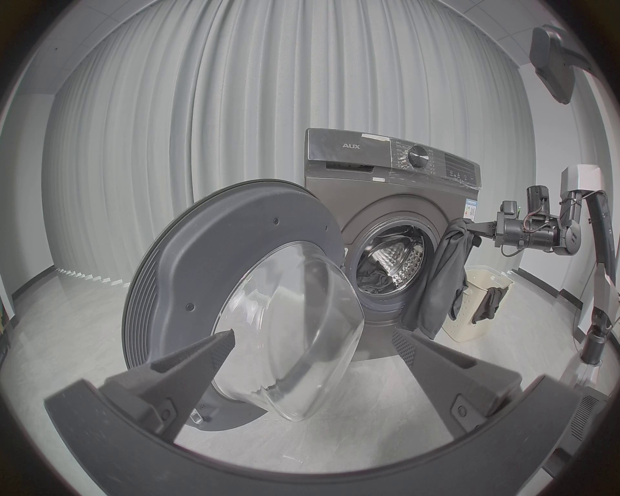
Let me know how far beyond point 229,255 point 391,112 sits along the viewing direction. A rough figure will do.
609 mm.
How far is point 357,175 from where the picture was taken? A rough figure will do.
396 mm.
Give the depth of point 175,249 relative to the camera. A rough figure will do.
118 mm.
